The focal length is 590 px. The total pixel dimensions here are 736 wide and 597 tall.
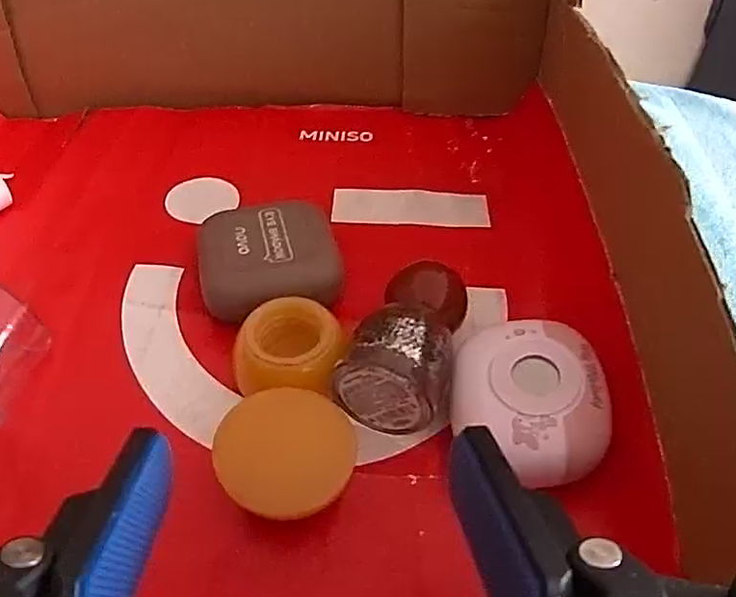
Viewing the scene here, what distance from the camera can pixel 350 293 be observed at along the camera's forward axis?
0.21 meters

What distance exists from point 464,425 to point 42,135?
272mm

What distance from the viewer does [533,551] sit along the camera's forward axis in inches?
3.11

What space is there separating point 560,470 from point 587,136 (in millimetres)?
126

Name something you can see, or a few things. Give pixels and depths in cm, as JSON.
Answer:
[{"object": "orange jar", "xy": [290, 357], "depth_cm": 17.2}, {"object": "glitter bottle", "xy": [399, 376], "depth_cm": 15.4}, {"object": "grey case", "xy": [271, 261], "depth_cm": 19.2}, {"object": "red floor", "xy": [384, 574], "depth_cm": 14.3}, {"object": "orange ball", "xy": [285, 454], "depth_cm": 14.6}]

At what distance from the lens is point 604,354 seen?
0.17 metres

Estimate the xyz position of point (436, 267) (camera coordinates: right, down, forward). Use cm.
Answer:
(2.2, -1.0, 18.6)

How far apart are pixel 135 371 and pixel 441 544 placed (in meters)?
0.11

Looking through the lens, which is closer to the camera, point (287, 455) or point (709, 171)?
point (287, 455)

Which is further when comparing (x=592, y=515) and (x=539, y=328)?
(x=539, y=328)

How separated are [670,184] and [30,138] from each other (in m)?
0.31

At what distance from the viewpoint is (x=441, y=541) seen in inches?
5.87

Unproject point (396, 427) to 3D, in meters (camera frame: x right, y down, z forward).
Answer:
(0.008, 0.036, 0.165)

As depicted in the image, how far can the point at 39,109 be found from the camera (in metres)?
0.29

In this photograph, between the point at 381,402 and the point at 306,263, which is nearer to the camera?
the point at 381,402

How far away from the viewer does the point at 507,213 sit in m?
0.24

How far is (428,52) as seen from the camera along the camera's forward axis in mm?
265

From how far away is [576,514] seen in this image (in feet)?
0.49
